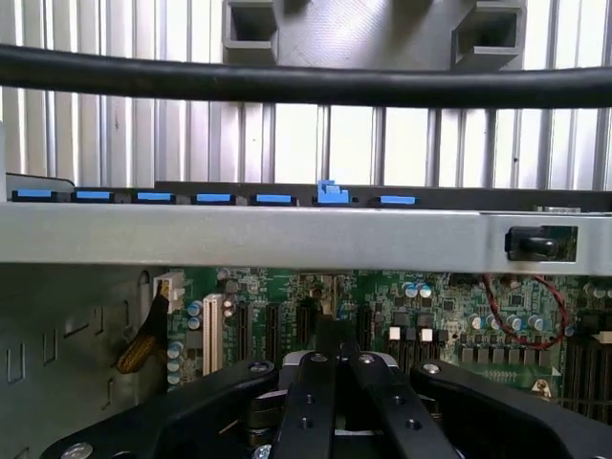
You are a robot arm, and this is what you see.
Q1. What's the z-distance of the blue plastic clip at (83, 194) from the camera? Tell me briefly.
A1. Around 12.5 centimeters.

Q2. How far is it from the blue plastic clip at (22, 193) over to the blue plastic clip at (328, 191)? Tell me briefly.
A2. approx 10.3 centimeters

